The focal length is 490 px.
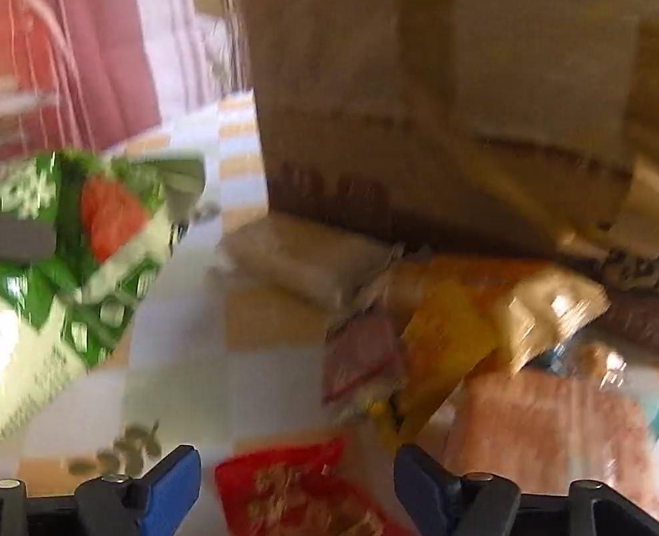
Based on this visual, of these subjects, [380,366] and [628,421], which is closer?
[628,421]

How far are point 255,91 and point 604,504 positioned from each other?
28.9 cm

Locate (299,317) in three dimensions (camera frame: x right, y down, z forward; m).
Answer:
(-0.016, 0.027, 0.276)

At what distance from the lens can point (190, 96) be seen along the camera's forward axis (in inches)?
26.31

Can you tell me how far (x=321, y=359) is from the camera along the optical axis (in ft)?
0.819

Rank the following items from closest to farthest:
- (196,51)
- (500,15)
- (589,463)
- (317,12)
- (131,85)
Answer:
(589,463), (500,15), (317,12), (131,85), (196,51)

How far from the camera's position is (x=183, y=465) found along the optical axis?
4.19 inches

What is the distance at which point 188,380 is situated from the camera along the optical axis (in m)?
0.241

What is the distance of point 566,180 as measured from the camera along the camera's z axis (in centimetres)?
21.6

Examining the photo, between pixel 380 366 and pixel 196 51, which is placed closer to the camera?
pixel 380 366

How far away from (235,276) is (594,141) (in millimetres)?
222

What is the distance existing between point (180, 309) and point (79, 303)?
10.1 centimetres

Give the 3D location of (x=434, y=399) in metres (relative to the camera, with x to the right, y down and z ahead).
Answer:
(0.040, 0.049, 0.183)

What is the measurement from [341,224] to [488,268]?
12.7cm

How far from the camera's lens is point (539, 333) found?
0.172 metres

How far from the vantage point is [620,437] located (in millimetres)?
148

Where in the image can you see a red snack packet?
(306, 526)

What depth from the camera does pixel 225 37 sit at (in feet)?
2.231
